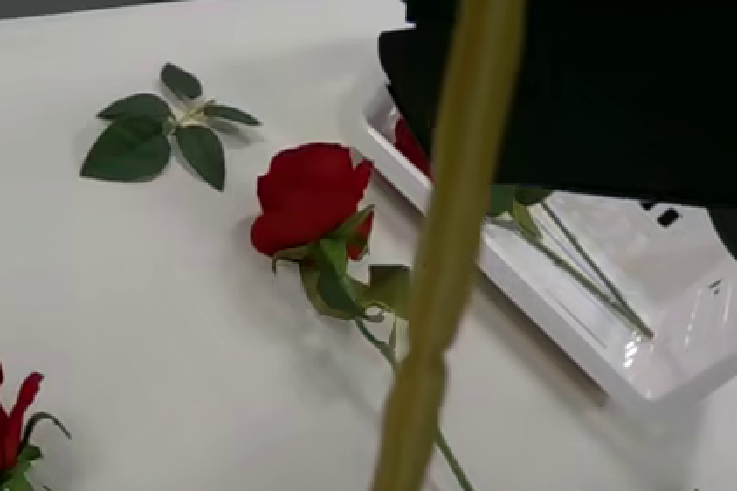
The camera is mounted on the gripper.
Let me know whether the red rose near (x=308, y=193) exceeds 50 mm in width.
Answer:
yes
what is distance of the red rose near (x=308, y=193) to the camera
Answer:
It's roughly 0.41 m from the lens.
